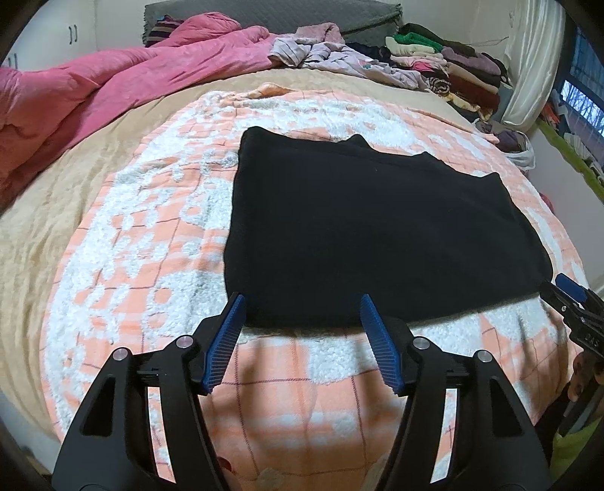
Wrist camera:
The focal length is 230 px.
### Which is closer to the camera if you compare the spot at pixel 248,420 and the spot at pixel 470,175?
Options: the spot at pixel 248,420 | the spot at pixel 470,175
the spot at pixel 248,420

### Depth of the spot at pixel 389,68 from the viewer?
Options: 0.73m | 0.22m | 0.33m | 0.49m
0.73m

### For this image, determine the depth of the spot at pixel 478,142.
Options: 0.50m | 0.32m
0.50m

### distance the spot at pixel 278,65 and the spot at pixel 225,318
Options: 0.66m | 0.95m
0.95m

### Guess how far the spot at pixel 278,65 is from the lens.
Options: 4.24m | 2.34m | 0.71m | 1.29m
0.71m

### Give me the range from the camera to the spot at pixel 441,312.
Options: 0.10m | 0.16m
0.16m

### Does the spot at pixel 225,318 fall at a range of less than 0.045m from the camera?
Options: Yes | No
No

